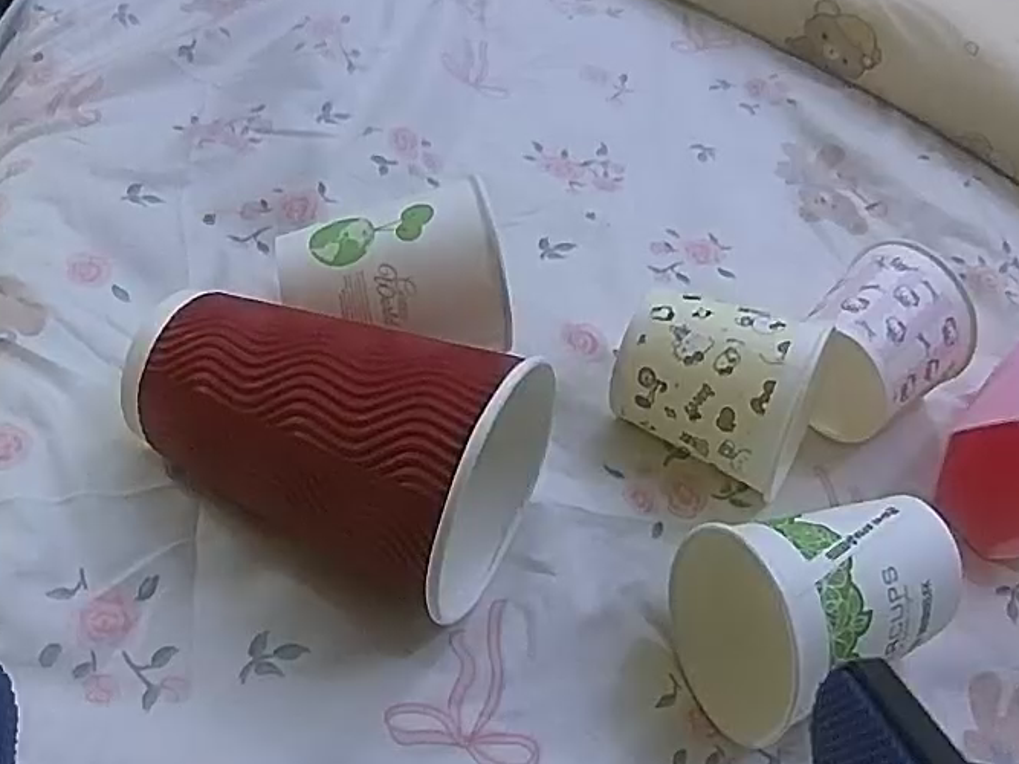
[request] In the real world, how wide is the red ribbed cup at (384, 449)? (Unit: mm)
[reply] 70 millimeters.
[request] Give the 3D distance separating the red ribbed cup at (384, 449) and the white paper cup at (782, 601). (Unit: mm)
[reply] 119 millimeters.
[request] Need to know how long the red ribbed cup at (384, 449) is before moving on. (Unit: mm)
[reply] 136 millimeters.
